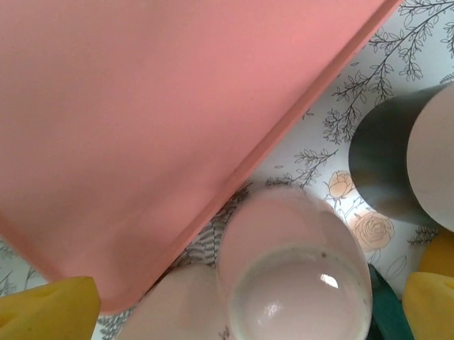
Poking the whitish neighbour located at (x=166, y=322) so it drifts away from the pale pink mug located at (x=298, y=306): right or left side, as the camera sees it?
right

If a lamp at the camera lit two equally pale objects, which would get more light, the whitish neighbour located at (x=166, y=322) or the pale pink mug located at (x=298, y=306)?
the pale pink mug

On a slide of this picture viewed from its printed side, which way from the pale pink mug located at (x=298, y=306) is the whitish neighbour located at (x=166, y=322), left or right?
left

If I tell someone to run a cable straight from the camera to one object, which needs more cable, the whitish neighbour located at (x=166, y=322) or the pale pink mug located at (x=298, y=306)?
the whitish neighbour

